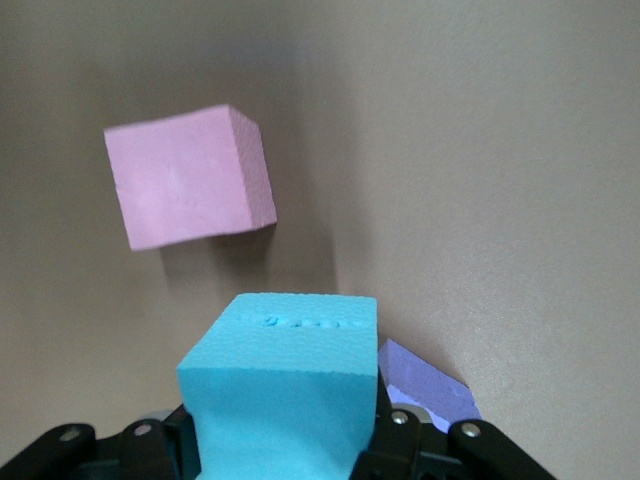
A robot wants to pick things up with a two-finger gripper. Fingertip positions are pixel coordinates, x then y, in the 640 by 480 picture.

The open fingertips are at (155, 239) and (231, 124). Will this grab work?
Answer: No

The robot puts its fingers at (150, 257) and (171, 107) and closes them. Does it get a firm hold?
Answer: Yes

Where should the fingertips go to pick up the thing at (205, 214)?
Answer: [[184, 108], [225, 252]]

